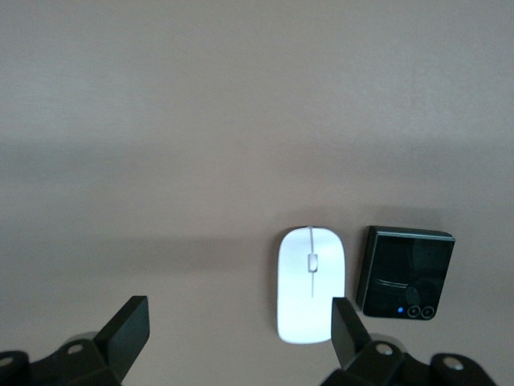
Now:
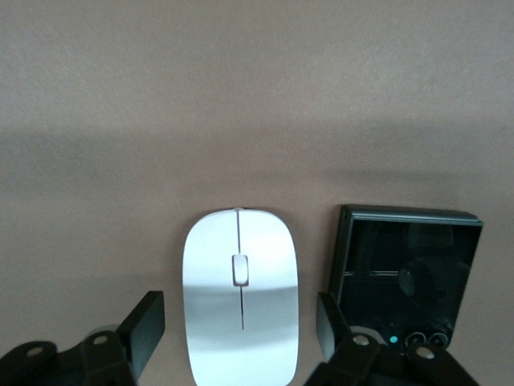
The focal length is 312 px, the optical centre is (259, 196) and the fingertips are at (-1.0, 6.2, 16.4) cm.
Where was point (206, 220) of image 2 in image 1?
[292, 233]
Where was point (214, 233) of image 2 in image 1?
[297, 241]
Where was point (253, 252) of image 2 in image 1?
[320, 252]
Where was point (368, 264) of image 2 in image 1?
[385, 268]
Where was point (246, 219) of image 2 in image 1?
[317, 233]
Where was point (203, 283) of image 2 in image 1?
[290, 270]
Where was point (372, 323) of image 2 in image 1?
[386, 305]
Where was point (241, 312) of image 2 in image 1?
[312, 287]
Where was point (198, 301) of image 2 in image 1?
[287, 280]
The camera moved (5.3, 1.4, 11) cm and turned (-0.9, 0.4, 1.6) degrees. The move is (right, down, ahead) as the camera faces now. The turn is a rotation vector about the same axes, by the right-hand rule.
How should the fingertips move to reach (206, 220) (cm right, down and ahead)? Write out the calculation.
In image 1: (292, 233)
Lens distortion: small
Corrected for the turn = (292, 233) rotated by (0.9, -0.4, -1.6) degrees = (291, 227)
Disparity in x = 291 - 206 = 85 px
Pixels from centre = 291 - 259 = 32 px
Depth = (focal length · move right - pixels from centre · move ahead) / disparity = (312 · 5.3 - 32 · 11) / 85 = (1653.6 - 352) / 85 = 1301.6 / 85 = 15.3 cm
Right of the camera = (x - centre x) · depth / focal length = (206 - 259) · 15.3 / 312 = -2.6 cm
Down from the camera = (y - centre y) · depth / focal length = (220 - 196) · 15.3 / 312 = 1.2 cm
Offset = (right, down, depth) - fingertips = (-2.6, 1.2, 15.3) - (-1.0, 6.2, 16.4) = (-1.6, -5.0, -1.1) cm
Between the fingers? no
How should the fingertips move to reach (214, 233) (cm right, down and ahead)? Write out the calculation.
In image 1: (297, 241)
Lens distortion: small
Corrected for the turn = (297, 241) rotated by (0.9, -0.4, -1.6) degrees = (296, 235)
Disparity in x = 296 - 214 = 82 px
Pixels from centre = 296 - 259 = 37 px
Depth = (focal length · move right - pixels from centre · move ahead) / disparity = (312 · 5.3 - 37 · 11) / 82 = (1653.6 - 407) / 82 = 1246.6 / 82 = 15.2 cm
Right of the camera = (x - centre x) · depth / focal length = (214 - 259) · 15.2 / 312 = -2.2 cm
Down from the camera = (y - centre y) · depth / focal length = (233 - 196) · 15.2 / 312 = 1.8 cm
Offset = (right, down, depth) - fingertips = (-2.2, 1.8, 15.2) - (-1.0, 6.2, 16.4) = (-1.2, -4.4, -1.2) cm
Between the fingers? no
